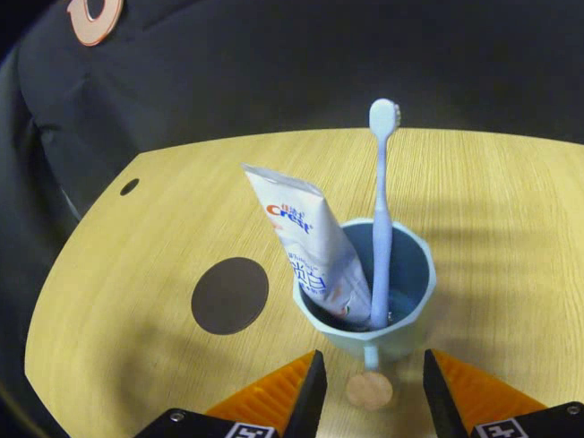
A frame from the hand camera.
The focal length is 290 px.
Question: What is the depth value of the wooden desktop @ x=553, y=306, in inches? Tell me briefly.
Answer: The wooden desktop @ x=553, y=306 appears at a camera distance of 6 inches.

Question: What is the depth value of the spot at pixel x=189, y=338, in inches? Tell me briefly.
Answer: The spot at pixel x=189, y=338 appears at a camera distance of 10 inches.

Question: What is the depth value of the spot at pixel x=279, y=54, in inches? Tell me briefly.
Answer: The spot at pixel x=279, y=54 appears at a camera distance of 12 inches.

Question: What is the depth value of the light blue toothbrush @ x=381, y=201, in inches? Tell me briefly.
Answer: The light blue toothbrush @ x=381, y=201 appears at a camera distance of 6 inches.

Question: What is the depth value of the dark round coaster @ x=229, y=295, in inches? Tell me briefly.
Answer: The dark round coaster @ x=229, y=295 appears at a camera distance of 11 inches.

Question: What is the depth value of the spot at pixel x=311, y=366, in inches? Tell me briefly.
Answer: The spot at pixel x=311, y=366 appears at a camera distance of 5 inches.

